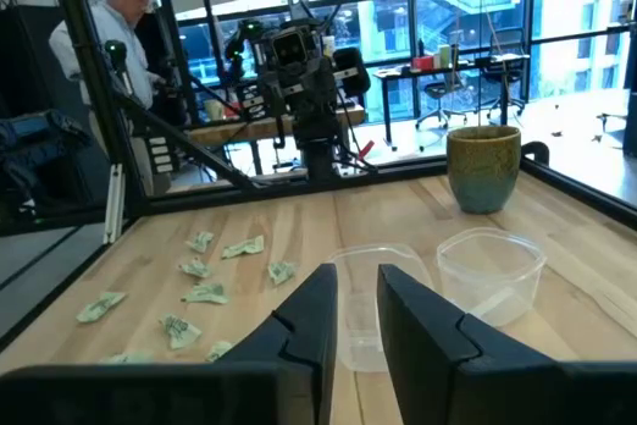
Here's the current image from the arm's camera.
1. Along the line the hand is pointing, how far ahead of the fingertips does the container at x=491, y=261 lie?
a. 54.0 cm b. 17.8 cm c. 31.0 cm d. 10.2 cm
c
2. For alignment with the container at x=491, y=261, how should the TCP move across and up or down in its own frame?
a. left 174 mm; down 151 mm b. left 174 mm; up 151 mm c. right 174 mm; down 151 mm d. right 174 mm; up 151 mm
c
